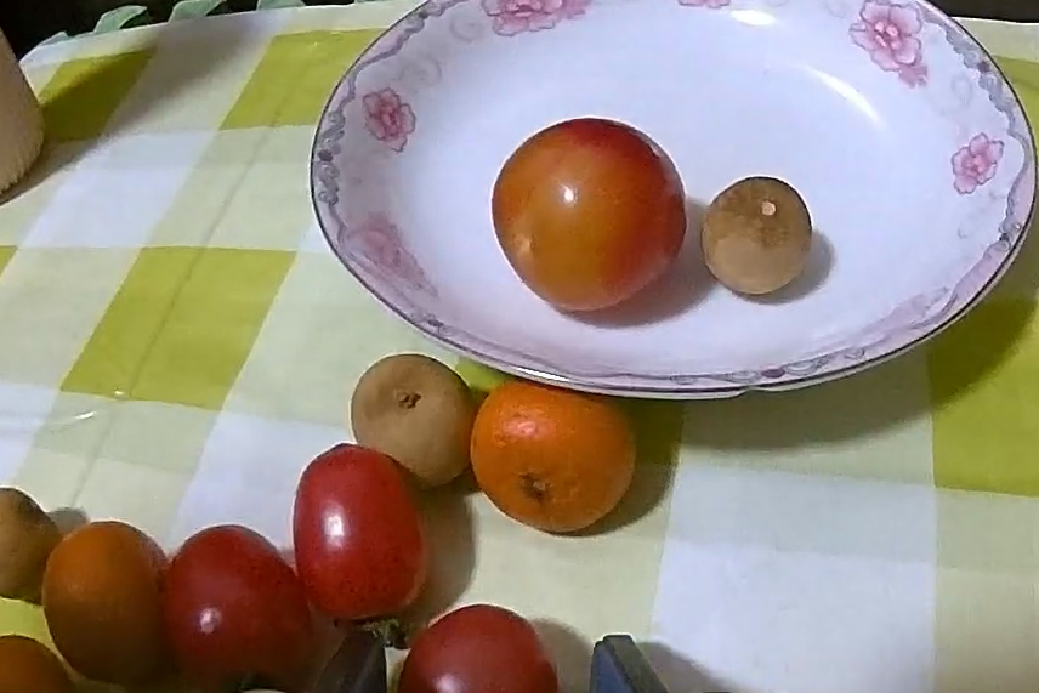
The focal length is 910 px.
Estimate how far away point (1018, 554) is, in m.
0.167
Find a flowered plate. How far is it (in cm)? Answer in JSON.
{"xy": [994, 140], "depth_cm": 19.3}
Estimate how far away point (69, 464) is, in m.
0.224
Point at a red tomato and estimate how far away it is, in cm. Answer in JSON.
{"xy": [478, 686], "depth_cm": 14.5}
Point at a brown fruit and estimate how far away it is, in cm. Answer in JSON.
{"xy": [758, 237], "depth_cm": 19.1}
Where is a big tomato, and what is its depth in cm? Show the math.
Pixel: (588, 212)
Endpoints: (547, 127), (633, 297)
Span in pixels = √((633 − 547)² + (297 − 127)²) = 191 px
Real span ≈ 4.3 cm
Distance from the camera = focal length × real span ÷ span in pixels = 910 × 4.3 ÷ 191 = 20.5 cm
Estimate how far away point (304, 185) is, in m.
0.270
